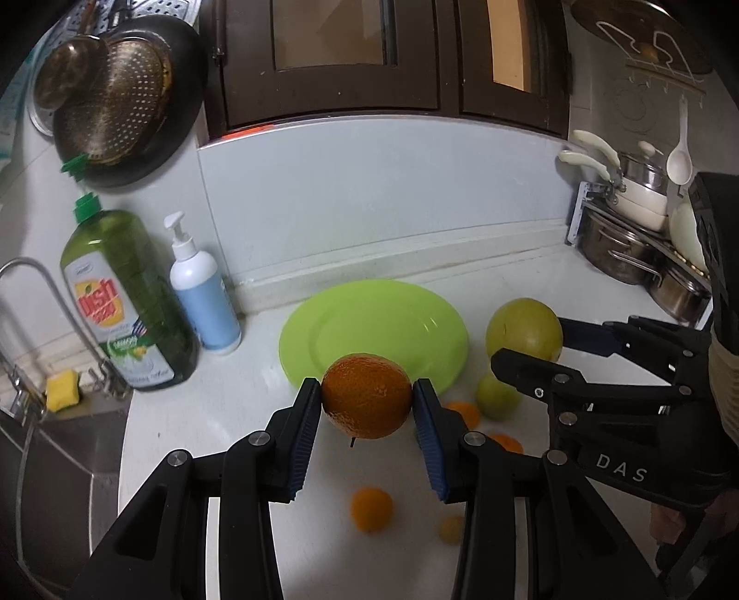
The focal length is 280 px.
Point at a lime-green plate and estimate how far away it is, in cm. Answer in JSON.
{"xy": [398, 321], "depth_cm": 36.3}
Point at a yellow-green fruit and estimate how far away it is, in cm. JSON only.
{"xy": [524, 326], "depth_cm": 13.8}
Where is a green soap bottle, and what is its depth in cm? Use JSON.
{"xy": [129, 307], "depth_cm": 21.5}
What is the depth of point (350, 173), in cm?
34.6
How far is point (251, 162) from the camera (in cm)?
29.3
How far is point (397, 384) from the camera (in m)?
0.11
